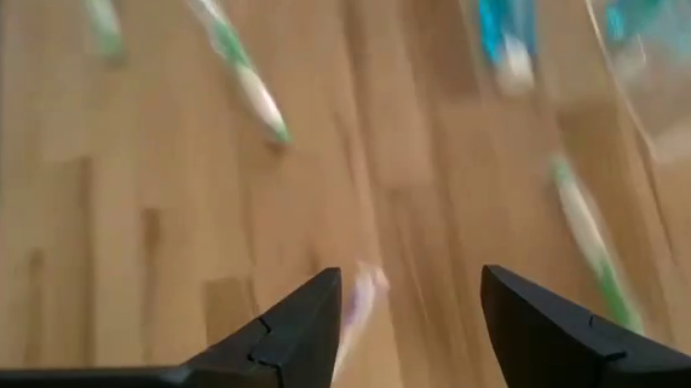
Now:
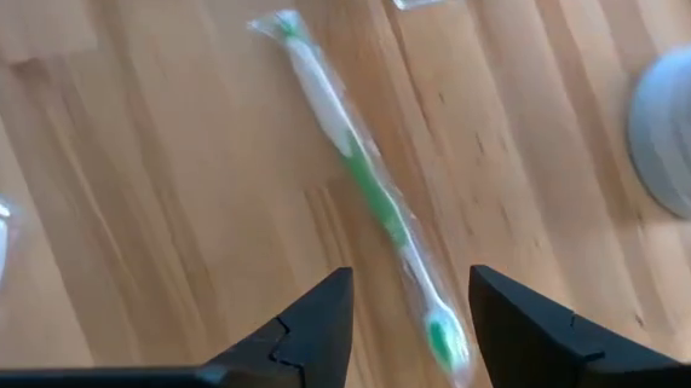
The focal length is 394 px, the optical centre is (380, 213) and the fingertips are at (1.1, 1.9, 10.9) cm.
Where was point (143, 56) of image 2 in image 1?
[457, 188]
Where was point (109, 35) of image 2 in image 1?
[439, 173]
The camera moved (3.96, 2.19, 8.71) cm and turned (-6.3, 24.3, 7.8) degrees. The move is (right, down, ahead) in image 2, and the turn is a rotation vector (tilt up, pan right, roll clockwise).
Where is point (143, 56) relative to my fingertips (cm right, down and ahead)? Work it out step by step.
In image 1: (457, 188)
Lens distortion: small
Corrected for the turn = (457, 188) rotated by (6.3, -24.3, -7.8) degrees = (280, 144)
Parallax in x = 280 - 143 = 137 px
Pixels from centre = 280 - 380 = -100 px
Depth = (focal length * move right - pixels from centre * move ahead) / parallax = (394 * 3.96 - (-100) * 8.71) / 137 = (1560.24 - (-871)) / 137 = 2431.24 / 137 = 17.7 cm
Right of the camera: about -10.8 cm
Down from the camera: about -7.2 cm
Offset = (right, down, depth) - fingertips = (-10.8, -7.2, 17.7) - (1.1, 1.9, 10.9) = (-11.9, -9.1, 6.8) cm
Between the fingers? no
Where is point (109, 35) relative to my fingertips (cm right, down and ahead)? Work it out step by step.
In image 1: (439, 173)
Lens distortion: small
Corrected for the turn = (439, 173) rotated by (6.3, -24.3, -7.8) degrees = (259, 130)
Parallax in x = 259 - 109 = 150 px
Pixels from centre = 259 - 380 = -121 px
Depth = (focal length * move right - pixels from centre * move ahead) / parallax = (394 * 3.96 - (-121) * 8.71) / 150 = (1560.24 - (-1053.91)) / 150 = 2614.15 / 150 = 17.4 cm
Right of the camera: about -12.2 cm
Down from the camera: about -8.0 cm
Offset = (right, down, depth) - fingertips = (-12.2, -8.0, 17.4) - (1.1, 1.9, 10.9) = (-13.3, -9.9, 6.5) cm
Between the fingers? no
